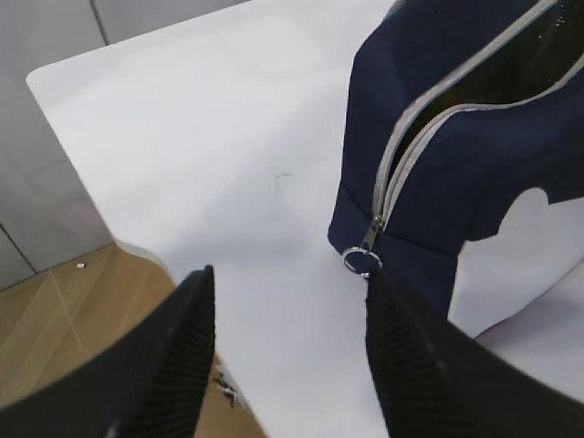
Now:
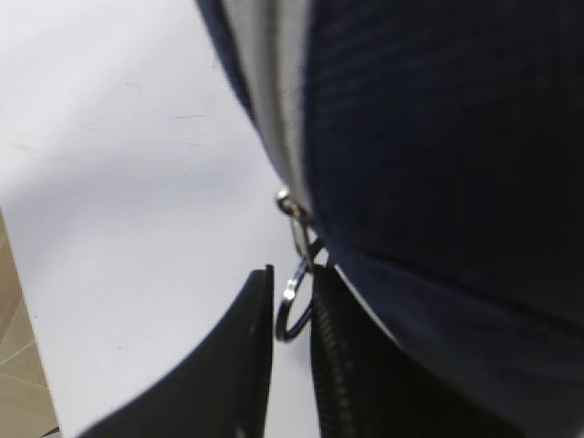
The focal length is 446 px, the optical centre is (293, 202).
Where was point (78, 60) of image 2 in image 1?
[192, 188]
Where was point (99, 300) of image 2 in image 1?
[231, 304]
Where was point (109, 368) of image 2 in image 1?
[241, 333]
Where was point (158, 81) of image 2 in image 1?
[244, 202]
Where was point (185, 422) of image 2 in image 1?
on the gripper
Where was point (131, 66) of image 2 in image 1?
[226, 193]
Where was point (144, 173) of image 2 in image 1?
[244, 245]
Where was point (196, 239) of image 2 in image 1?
[278, 276]
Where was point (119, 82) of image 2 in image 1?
[221, 201]
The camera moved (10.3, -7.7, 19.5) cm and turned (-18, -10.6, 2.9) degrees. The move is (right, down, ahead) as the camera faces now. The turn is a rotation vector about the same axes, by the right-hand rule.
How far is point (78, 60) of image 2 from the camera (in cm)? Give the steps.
Same point in image 1: (192, 188)
Lens distortion: small
Without the rotation = (192, 188) rotated by (18, 10.6, -2.9) degrees = (269, 47)
Disparity in x = 269 − 78 = 191 px
Pixels from centre = 269 − 293 = -24 px
Depth = (focal length × move right − pixels from centre × move ahead) ÷ disparity = (446 × 10.3 − (-24) × 19.5) ÷ 191 = (4593.8 − (-468)) ÷ 191 = 5061.8 ÷ 191 = 26.5 cm
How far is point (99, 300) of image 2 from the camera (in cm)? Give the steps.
Same point in image 1: (231, 304)
Lens distortion: small
Without the rotation = (231, 304) rotated by (18, 10.6, -2.9) degrees = (317, 162)
Disparity in x = 317 − 99 = 218 px
Pixels from centre = 317 − 293 = 24 px
Depth = (focal length × move right − pixels from centre × move ahead) ÷ disparity = (446 × 10.3 − 24 × 19.5) ÷ 218 = (4593.8 − 468) ÷ 218 = 4125.8 ÷ 218 = 18.9 cm
